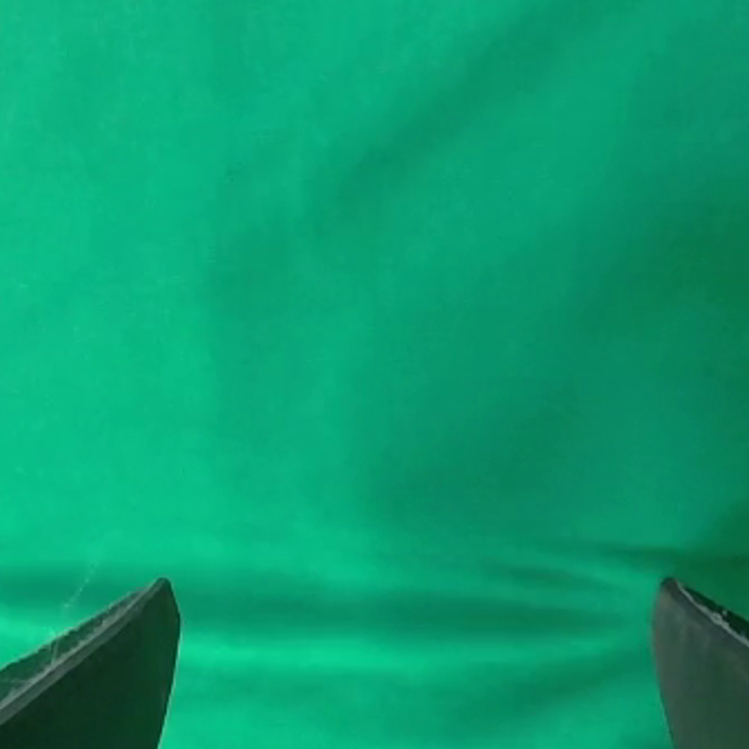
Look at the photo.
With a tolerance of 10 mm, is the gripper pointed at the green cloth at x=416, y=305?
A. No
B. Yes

A. No

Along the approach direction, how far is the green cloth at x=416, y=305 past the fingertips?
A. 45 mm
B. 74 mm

A. 45 mm

